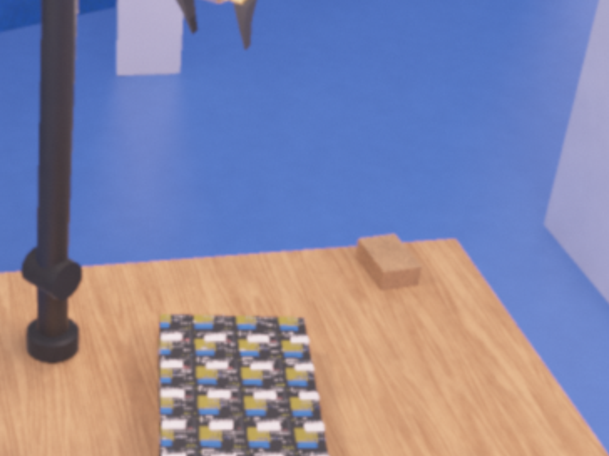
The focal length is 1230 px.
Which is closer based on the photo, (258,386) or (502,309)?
(258,386)

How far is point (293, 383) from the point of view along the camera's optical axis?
4.884 feet

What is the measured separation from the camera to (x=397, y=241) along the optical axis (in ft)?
6.01

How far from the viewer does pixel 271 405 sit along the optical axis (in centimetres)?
145.0

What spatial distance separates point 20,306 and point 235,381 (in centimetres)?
36.0

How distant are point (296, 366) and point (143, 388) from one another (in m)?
0.20

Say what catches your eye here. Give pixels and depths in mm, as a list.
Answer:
- box [388, 263]: 1781 mm

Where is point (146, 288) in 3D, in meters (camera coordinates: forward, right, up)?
(1.724, -0.223, -0.085)

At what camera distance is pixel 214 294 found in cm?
172.8

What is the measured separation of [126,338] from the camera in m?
1.62

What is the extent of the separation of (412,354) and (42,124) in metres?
0.59

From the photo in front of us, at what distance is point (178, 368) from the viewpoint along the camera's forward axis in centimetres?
148.9

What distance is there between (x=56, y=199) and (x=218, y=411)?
0.32 meters

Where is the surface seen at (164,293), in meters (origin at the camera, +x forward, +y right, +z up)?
(1.719, -0.196, -0.092)

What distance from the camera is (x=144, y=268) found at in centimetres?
176.6

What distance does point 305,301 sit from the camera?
173.7cm
